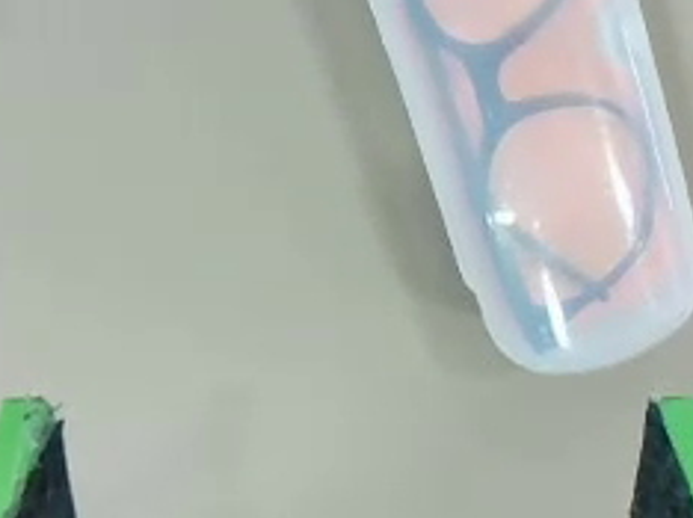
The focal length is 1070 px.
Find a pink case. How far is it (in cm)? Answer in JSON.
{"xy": [513, 48], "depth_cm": 27.0}
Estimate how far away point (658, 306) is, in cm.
28.4
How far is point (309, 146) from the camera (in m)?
0.28
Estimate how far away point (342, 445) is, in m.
0.31
